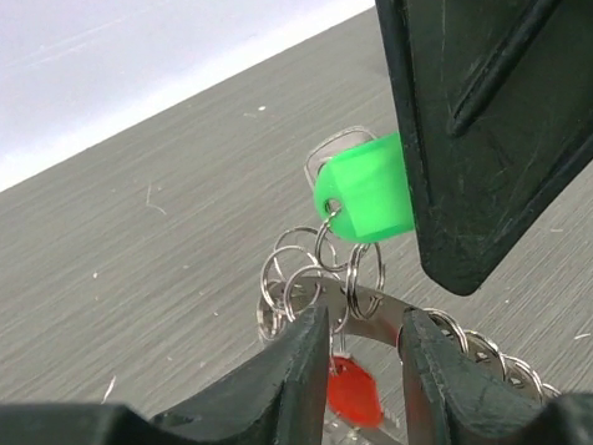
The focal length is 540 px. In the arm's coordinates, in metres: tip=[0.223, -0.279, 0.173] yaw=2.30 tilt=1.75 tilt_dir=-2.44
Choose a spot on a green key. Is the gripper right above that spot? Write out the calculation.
Green key: pixel (360, 181)
Going straight down, the gripper lands at: (364, 321)
Error right in the picture ≈ 0.006 m
Error up in the picture ≈ 0.000 m
Picture right, in the arm's axes = (cos(yaw), sin(yaw)) = (cos(2.30), sin(2.30)) = (-0.666, 0.746)
Picture up, in the arm's axes = (-sin(yaw), cos(yaw)) = (-0.746, -0.666)
Move = error right * picture right + error up * picture up = 0.006 * (-0.666, 0.746) + 0.000 * (-0.746, -0.666) = (-0.004, 0.004) m
New position = tip + move = (0.223, -0.279) + (-0.004, 0.004) = (0.219, -0.275) m
Distance to move = sqrt((-0.004)^2 + 0.004^2) = 0.006 m
Lined up (within 0.02 m)? 0.006 < 0.02, so yes
